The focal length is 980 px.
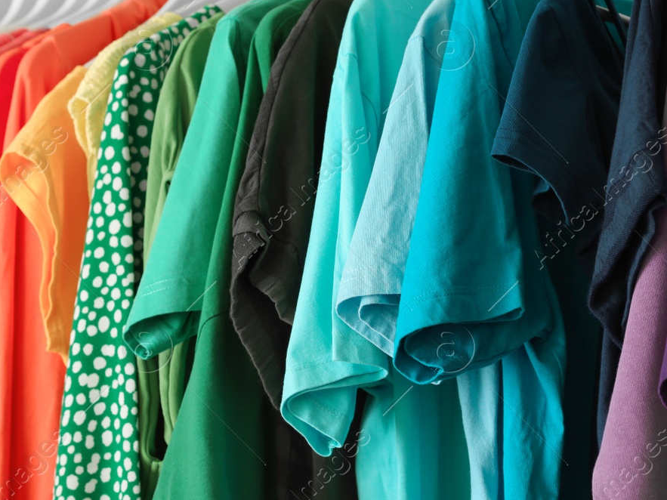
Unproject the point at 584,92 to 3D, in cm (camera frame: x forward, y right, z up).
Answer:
(85, 22, 14)

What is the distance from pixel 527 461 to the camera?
2.78 ft

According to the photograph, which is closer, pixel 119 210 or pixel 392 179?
pixel 392 179

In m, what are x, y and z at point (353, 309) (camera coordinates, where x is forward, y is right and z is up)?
(0.84, 0.02, -0.05)

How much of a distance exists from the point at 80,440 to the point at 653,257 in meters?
0.60

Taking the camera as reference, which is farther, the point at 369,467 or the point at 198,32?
the point at 198,32

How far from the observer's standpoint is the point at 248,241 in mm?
886

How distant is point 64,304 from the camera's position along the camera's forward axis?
1066mm

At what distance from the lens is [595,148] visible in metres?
0.84

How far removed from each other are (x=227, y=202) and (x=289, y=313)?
0.13 metres

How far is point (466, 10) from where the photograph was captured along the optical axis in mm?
898

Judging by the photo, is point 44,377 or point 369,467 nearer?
point 369,467

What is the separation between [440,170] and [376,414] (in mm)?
241

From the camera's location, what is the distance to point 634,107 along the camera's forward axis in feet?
2.57

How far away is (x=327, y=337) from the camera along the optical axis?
0.86 metres

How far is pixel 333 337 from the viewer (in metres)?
0.84

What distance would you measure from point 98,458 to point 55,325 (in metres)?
0.15

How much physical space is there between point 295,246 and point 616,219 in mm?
297

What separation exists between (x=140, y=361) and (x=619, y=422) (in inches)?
19.2

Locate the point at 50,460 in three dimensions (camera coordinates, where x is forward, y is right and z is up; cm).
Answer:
(109, -31, -23)

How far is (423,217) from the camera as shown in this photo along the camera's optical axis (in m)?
0.82
